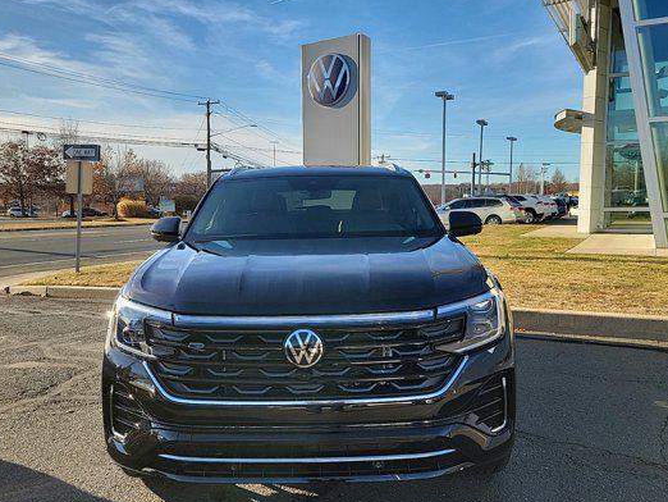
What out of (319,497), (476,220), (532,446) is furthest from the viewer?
(476,220)

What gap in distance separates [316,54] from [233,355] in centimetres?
1172

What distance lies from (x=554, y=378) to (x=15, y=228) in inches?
1372

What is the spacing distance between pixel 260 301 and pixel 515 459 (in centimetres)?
189

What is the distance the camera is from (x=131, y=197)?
261 feet

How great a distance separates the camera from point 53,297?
938 centimetres

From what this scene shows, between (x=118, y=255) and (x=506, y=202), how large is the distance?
20.2 meters

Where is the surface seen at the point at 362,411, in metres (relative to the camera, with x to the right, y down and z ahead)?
(0.12, 0.64, 2.32)

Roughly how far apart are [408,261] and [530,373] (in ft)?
8.65

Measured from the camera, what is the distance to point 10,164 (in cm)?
6311

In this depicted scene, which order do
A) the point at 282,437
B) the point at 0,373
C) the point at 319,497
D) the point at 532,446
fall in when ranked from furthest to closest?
the point at 0,373, the point at 532,446, the point at 319,497, the point at 282,437

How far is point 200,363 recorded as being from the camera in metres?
2.38

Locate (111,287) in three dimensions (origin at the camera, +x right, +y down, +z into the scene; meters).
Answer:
(-3.49, 0.58, 9.20)

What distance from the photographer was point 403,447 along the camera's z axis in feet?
7.57

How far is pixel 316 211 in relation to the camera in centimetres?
389

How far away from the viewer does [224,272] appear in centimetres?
269

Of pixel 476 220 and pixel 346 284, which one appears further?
pixel 476 220

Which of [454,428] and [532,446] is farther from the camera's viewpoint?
[532,446]

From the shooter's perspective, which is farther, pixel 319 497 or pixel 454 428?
pixel 319 497

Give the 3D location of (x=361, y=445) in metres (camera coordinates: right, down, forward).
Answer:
(0.11, 0.77, 2.30)

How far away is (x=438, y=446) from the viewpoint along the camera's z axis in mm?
2336

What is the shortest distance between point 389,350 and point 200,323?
2.56 feet

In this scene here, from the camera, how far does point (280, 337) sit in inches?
92.4
